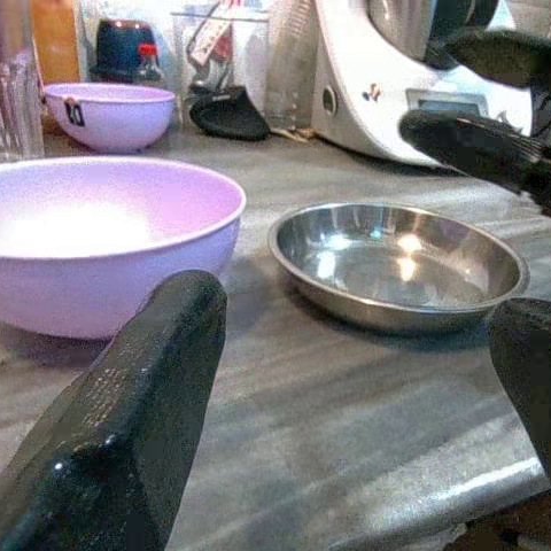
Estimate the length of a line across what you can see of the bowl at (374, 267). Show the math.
True size ≈ 14.5 cm
Edge pixels: (282, 265), (528, 272)
Size in the image = √((528 - 282)² + (272 - 265)²) = 246 px
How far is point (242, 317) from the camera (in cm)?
25.1
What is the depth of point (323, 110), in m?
0.650
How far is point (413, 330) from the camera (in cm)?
23.7
